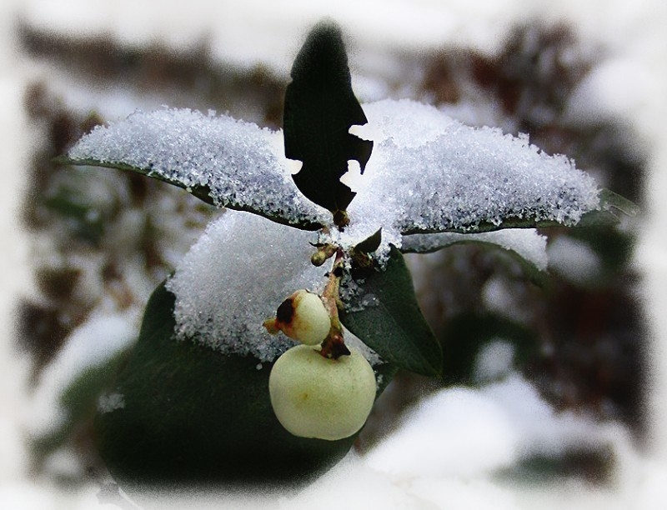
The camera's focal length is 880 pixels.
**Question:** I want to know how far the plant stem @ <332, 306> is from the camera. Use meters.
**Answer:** 0.10m

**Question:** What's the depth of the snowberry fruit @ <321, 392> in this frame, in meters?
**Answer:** 0.10m

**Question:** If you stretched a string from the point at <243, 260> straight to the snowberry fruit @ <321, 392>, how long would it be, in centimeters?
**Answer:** 4cm

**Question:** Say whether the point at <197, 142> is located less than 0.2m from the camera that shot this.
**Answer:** Yes

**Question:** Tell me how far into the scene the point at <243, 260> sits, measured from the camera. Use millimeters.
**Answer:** 131mm

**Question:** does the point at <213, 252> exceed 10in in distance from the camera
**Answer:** No

